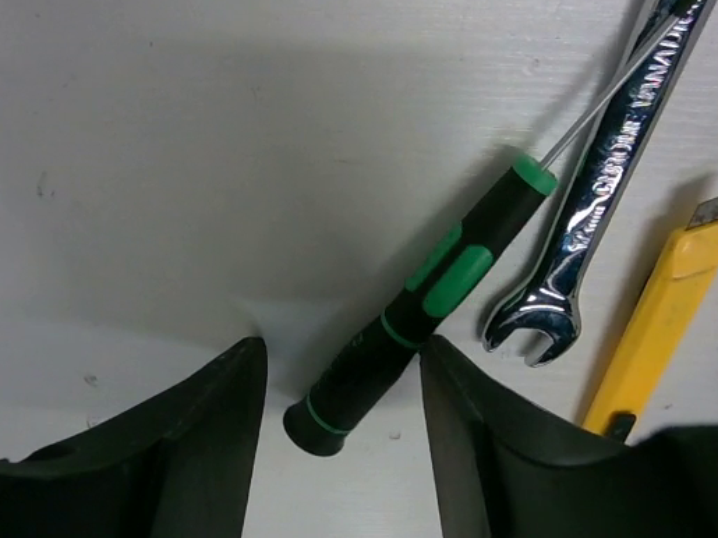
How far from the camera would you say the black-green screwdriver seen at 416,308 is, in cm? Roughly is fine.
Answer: Looks like 13 cm.
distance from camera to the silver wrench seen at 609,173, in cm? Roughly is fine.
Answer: Around 12 cm.
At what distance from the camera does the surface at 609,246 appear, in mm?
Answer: Maybe 130 mm.
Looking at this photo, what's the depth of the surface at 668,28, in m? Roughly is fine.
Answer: Approximately 0.10 m.
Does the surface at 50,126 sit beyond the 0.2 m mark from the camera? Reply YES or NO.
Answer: NO
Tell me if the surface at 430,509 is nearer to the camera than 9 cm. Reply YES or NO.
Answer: NO
